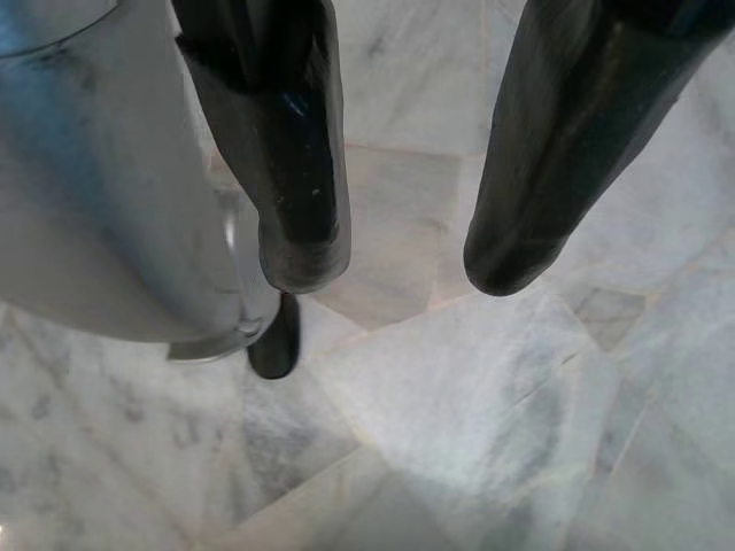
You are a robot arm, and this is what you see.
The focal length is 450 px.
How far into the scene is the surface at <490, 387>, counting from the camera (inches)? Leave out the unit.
24.2
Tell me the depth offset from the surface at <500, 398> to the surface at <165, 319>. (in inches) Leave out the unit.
-16.9
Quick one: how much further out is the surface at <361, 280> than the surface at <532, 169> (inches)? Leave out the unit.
21.6
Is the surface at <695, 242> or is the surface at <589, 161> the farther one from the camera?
surface at <695, 242>
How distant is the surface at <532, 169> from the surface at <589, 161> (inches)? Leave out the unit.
0.3
